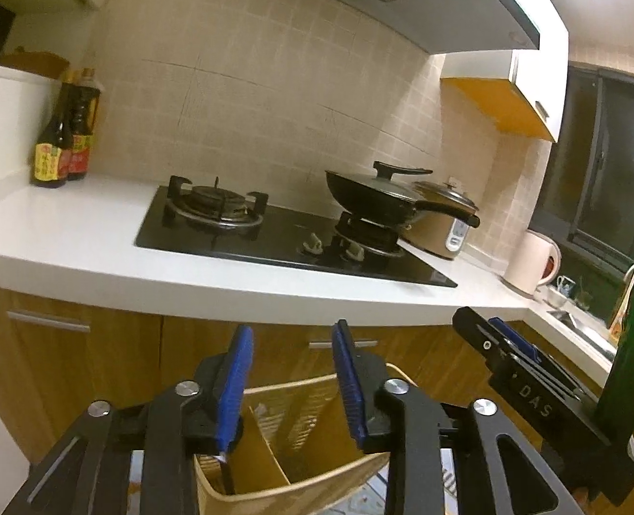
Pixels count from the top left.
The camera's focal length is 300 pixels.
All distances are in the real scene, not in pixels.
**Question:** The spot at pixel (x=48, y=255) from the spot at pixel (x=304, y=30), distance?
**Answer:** 92.0 cm

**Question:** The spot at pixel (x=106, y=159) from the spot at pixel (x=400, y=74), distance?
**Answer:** 104.3 cm

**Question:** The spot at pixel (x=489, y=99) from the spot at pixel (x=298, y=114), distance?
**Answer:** 82.2 cm

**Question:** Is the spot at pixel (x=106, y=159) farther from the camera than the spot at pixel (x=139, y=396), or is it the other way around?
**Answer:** the spot at pixel (x=106, y=159)

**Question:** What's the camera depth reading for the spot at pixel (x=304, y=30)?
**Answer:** 74.8 cm

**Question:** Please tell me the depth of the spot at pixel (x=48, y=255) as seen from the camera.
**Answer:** 26.1 cm

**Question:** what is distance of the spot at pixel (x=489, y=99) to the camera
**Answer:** 97.1 cm

